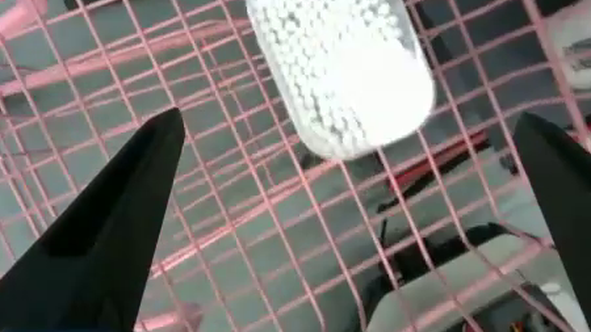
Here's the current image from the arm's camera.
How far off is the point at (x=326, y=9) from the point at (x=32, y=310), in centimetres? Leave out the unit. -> 14.3
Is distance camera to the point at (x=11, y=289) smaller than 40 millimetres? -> no
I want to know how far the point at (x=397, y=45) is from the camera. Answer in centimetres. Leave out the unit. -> 17.1
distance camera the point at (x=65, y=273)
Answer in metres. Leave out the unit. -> 0.078
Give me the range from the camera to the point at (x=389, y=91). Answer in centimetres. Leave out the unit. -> 17.5
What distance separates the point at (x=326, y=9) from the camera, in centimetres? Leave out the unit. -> 17.1
